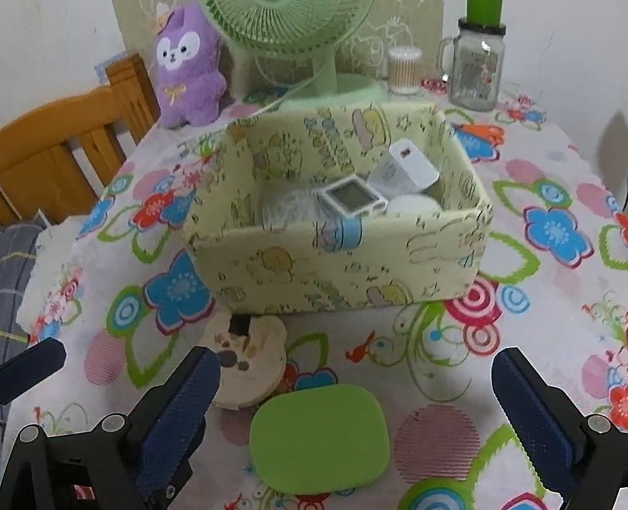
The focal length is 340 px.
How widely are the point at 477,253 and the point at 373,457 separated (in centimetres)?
15.0

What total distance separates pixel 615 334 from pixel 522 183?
202 mm

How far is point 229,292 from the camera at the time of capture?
9.53 inches

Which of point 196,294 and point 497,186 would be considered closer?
point 196,294

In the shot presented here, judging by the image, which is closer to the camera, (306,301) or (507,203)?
(306,301)

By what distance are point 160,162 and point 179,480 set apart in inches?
18.93

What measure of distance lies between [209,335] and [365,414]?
0.448 ft

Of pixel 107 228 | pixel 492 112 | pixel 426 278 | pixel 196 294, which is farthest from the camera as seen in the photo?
pixel 492 112

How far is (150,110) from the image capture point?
1.915 feet

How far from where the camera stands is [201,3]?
32.8 cm

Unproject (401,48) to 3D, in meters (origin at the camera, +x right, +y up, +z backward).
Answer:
(0.134, 0.339, -0.471)

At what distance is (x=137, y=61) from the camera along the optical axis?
51.4 centimetres

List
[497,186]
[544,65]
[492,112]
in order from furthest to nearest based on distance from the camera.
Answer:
[544,65] → [492,112] → [497,186]

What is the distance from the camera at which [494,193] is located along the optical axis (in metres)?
0.327

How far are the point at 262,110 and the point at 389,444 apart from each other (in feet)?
1.629

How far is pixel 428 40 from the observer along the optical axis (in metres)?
0.494

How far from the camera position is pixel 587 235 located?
0.270 metres

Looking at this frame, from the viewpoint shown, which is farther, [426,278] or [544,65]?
[544,65]

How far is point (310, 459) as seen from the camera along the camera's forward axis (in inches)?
7.53

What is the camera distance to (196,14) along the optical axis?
1.451 feet

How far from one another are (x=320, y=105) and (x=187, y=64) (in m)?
0.233

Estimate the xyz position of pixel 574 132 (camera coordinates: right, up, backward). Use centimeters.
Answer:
(58.9, 28.6, -57.8)

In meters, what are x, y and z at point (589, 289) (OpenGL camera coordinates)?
(0.245, -0.032, -0.232)
